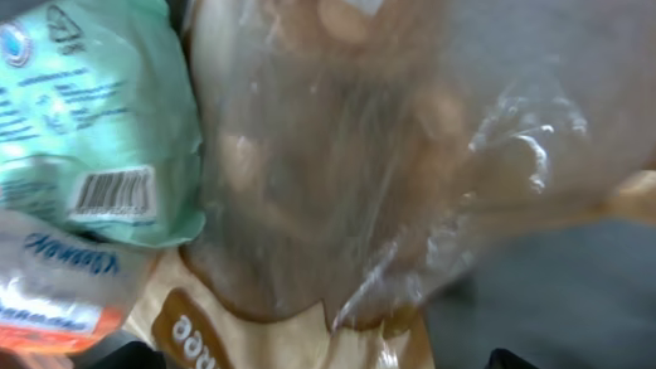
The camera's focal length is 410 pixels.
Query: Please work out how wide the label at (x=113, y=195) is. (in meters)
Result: About 0.015 m across.
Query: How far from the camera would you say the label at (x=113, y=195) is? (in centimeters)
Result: I'd estimate 12.5 cm.
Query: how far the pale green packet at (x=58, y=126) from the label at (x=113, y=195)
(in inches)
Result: They're about 1.1 in apart.
